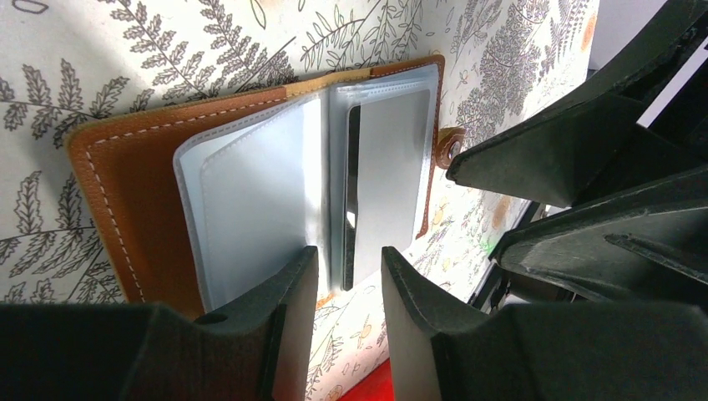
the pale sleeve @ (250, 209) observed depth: 11 cm
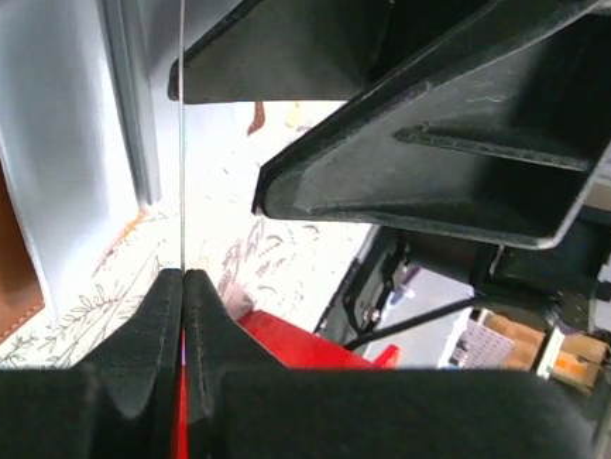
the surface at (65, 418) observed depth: 3 cm
